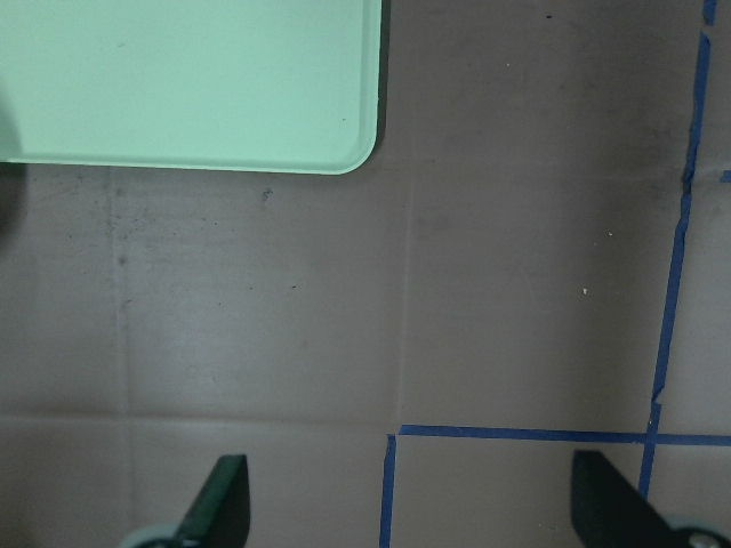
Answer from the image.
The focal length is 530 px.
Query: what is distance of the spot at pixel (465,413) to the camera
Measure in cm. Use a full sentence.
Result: From the viewpoint of this photo, the spot at pixel (465,413) is 48.0 centimeters away.
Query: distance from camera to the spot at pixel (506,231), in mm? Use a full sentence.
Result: The spot at pixel (506,231) lies at roughly 452 millimeters from the camera.
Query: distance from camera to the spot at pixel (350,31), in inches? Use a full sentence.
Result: The depth of the spot at pixel (350,31) is 16.7 inches.
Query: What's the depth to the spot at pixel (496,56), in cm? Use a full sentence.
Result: The spot at pixel (496,56) lies at roughly 42.8 centimeters from the camera.
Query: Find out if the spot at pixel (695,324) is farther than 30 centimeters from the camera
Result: Yes.
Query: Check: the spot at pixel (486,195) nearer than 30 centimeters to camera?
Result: No.
